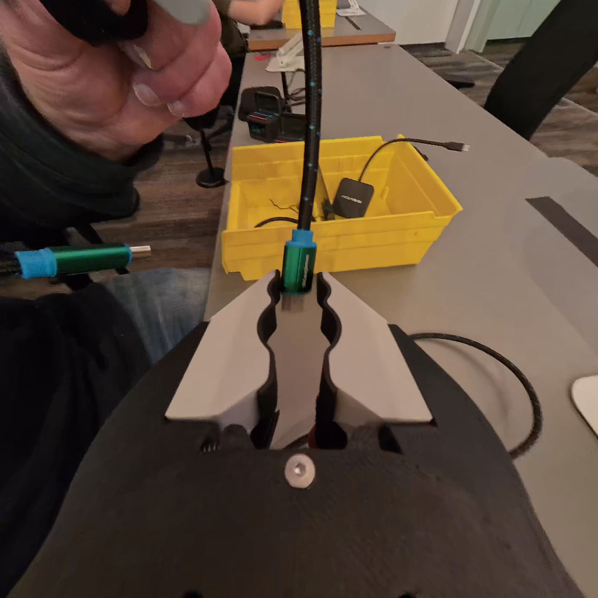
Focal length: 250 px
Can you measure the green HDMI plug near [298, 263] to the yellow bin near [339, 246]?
8.5 in
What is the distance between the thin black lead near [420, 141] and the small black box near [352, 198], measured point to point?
5.0 in
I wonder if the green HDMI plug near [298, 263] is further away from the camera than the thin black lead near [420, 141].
No
